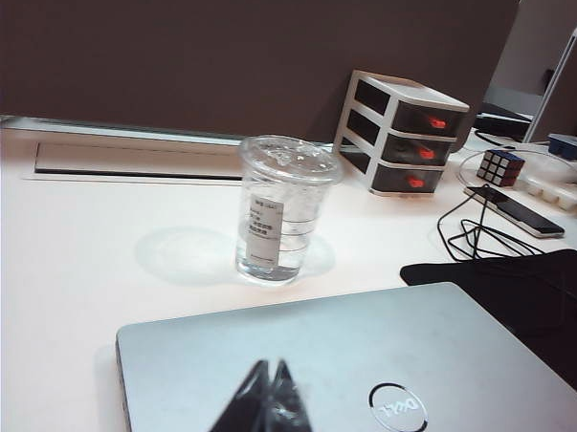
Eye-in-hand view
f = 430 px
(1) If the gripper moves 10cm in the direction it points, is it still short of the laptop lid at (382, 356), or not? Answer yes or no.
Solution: Yes.
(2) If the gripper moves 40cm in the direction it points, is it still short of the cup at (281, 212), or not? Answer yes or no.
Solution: No.
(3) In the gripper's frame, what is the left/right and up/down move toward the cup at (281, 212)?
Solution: 2.1cm left, 10.4cm down.
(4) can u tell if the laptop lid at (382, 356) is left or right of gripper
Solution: Right!
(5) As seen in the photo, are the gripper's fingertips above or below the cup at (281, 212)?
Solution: Below.
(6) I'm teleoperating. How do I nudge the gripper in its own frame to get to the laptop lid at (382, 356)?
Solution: 5.9cm right, 18.1cm down, 16.7cm forward.
